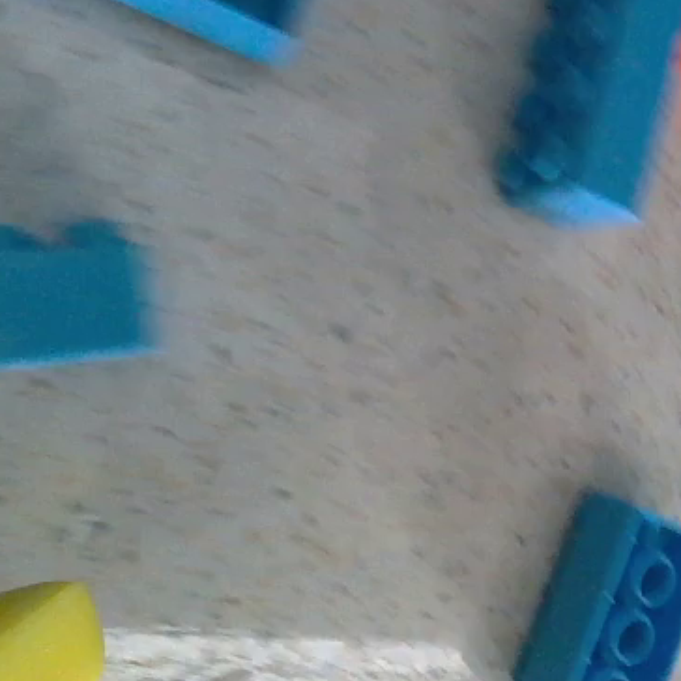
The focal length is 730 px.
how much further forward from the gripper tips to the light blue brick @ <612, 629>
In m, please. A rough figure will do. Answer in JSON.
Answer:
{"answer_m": 0.07}
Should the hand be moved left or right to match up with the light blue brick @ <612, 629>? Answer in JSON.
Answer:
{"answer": "right"}
